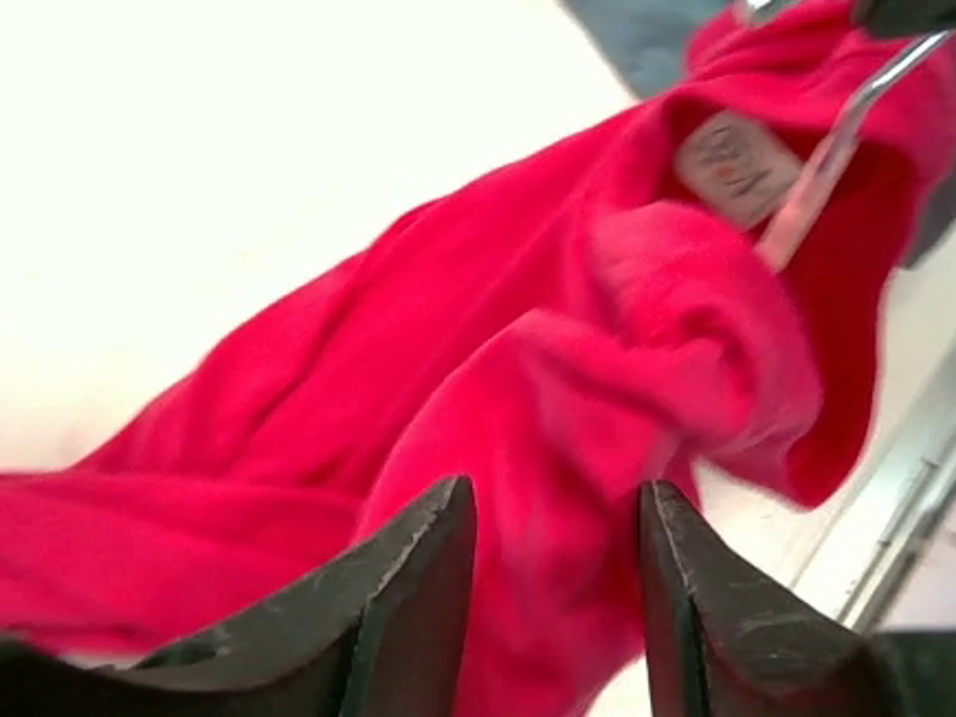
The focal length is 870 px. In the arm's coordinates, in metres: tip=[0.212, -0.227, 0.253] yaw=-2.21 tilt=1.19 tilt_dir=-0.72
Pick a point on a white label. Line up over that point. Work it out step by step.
White label: at (737, 166)
Where the gripper would land: (553, 497)
Gap right in the picture ≈ 0.039 m
Gap up in the picture ≈ 0.074 m
Picture right, in the arm's axes = (cos(yaw), sin(yaw)) = (cos(-2.21), sin(-2.21)) = (-0.597, -0.803)
Picture up, in the arm's axes = (-sin(yaw), cos(yaw)) = (0.803, -0.597)
Move = gap right · picture right + gap up · picture up = 0.039 · (-0.597, -0.803) + 0.074 · (0.803, -0.597) = (0.036, -0.075) m
New position = tip + move = (0.212, -0.227) + (0.036, -0.075) = (0.248, -0.302) m
Length of the move = √(0.036² + (-0.075)²) = 0.083 m
Lined up already (within 0.02 m)? 0.083 ≥ 0.02, so no
